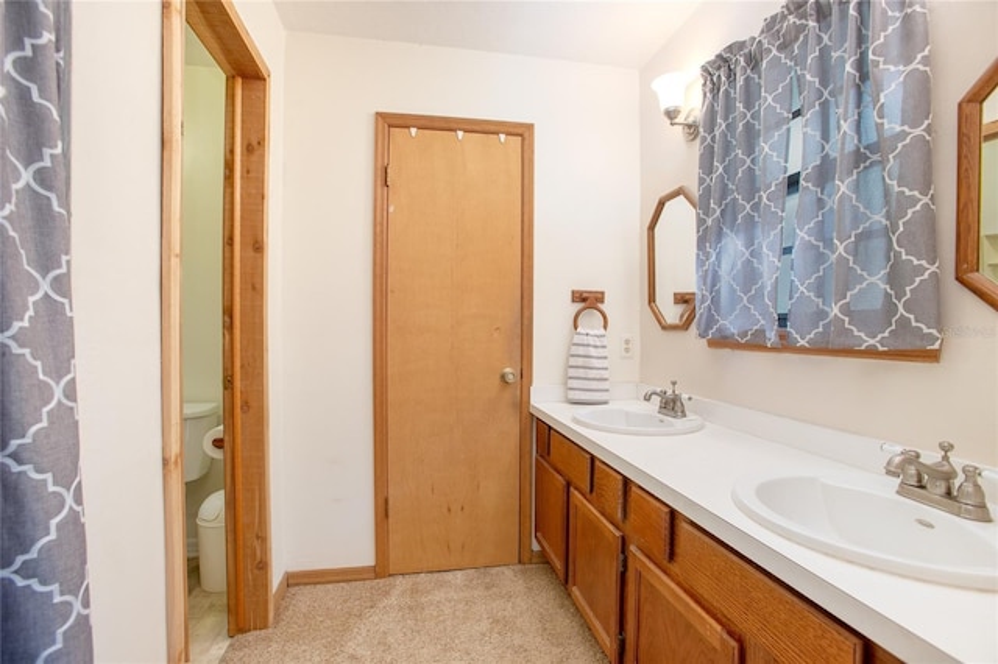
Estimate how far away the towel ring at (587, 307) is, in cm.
218.4
